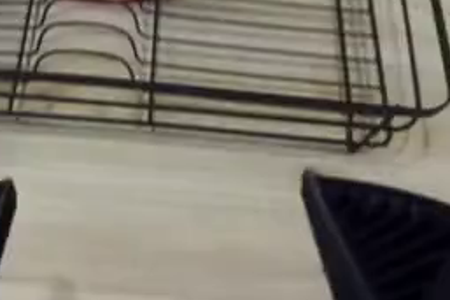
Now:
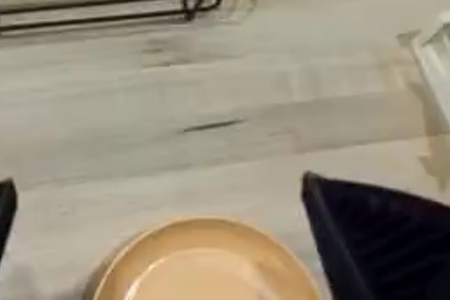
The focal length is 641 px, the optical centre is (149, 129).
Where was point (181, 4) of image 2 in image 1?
[345, 134]
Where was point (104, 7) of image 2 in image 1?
[263, 123]
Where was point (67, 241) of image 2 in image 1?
out of view
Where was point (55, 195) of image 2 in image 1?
out of view
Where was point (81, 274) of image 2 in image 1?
out of view
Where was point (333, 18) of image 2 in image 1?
out of view
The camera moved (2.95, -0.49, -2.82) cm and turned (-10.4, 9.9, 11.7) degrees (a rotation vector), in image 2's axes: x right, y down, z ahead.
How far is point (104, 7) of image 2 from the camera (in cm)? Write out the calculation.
In image 1: (263, 123)
Lens distortion: small
With the camera's turn undone = (263, 123) rotated by (10.4, -9.9, -11.7) degrees = (137, -5)
Parallax in x = 137 - 104 = 33 px
Pixels from centre = 137 - 149 = -12 px
Depth = (focal length × move right - pixels from centre × move ahead) / parallax = (641 × 2.95 - (-12) × (-2.82)) / 33 = (1890.95 - 33.84) / 33 = 1857.11 / 33 = 56.3 cm
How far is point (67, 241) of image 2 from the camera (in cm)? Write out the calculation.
In image 1: out of view, so can't triangulate
Depth ≈ 48.2 cm
